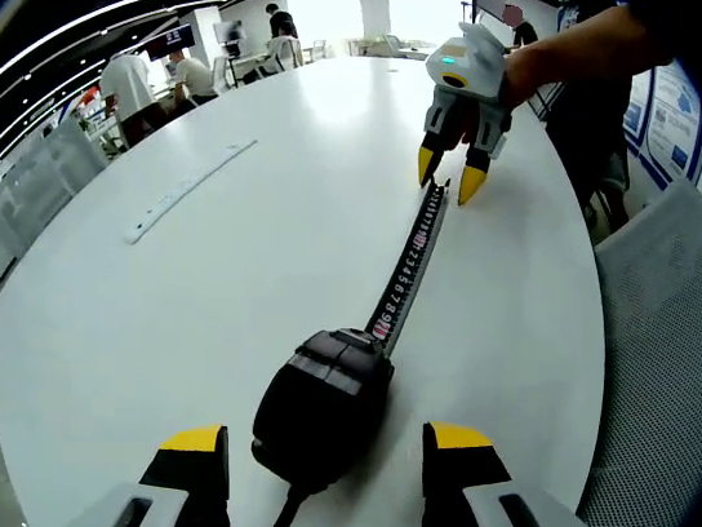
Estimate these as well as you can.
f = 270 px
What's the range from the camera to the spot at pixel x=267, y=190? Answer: approx. 335 millimeters
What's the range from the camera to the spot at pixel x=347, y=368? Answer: approx. 110 millimeters
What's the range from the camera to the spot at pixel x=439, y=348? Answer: approx. 189 millimeters
